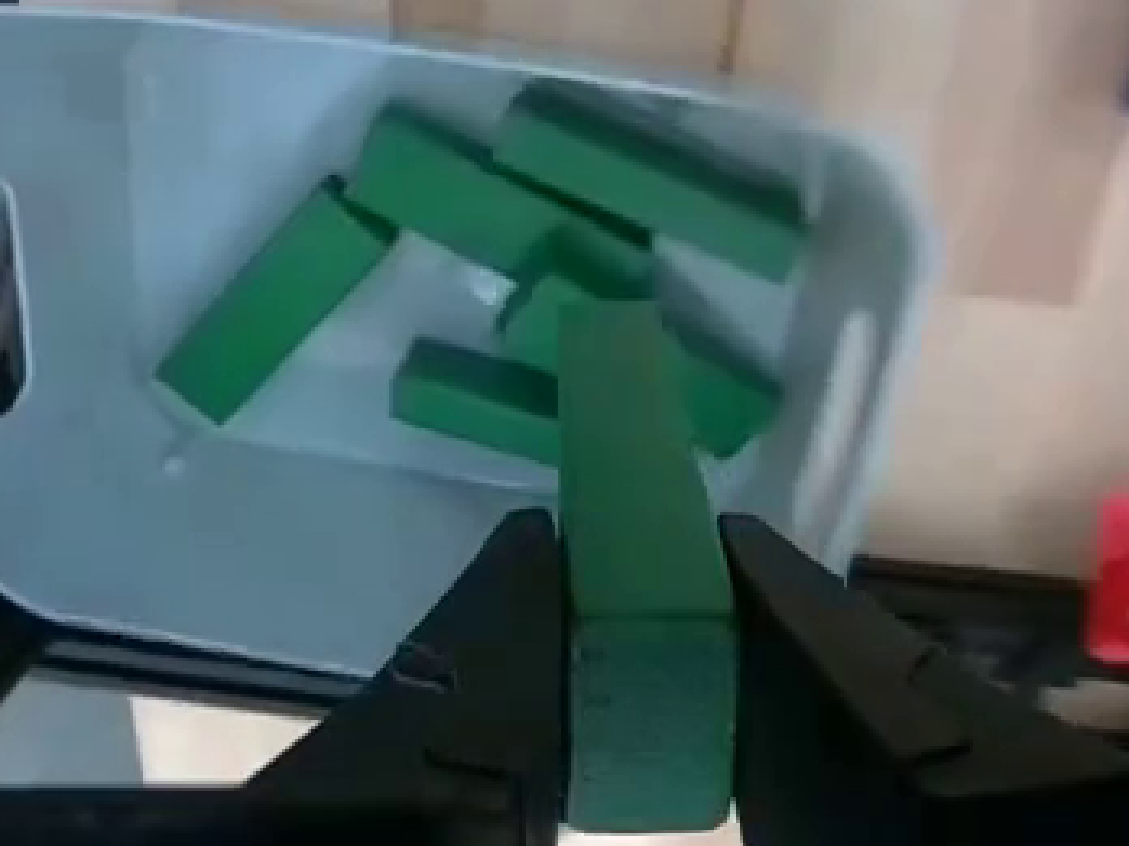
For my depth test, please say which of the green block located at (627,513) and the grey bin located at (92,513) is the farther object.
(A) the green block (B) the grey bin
B
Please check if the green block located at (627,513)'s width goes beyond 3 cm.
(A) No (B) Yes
A
